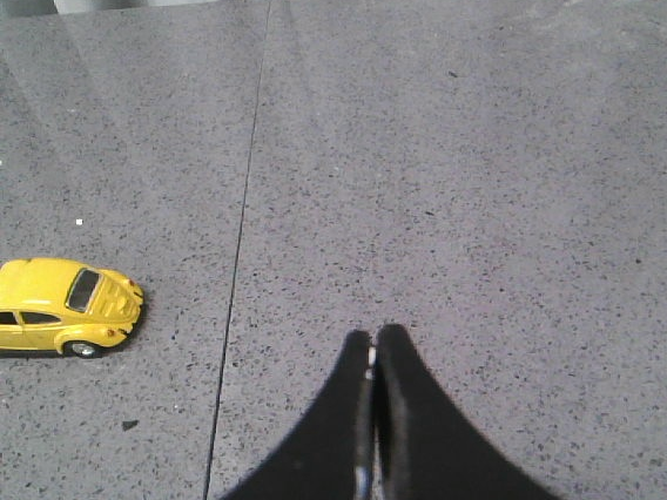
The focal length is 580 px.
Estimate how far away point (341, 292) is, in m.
0.333
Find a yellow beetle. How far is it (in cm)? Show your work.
Position in the image: (68, 306)
Opposite edges: (64, 353), (74, 260)
Size in the image = √((74 − 64)² + (353 − 260)²) = 94 px
Actual size ≈ 4.8 cm
Distance = focal length × actual size ÷ size in the image = 580 × 4.8 ÷ 94 = 29.6 cm
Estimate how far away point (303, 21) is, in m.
0.586
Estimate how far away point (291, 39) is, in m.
0.561
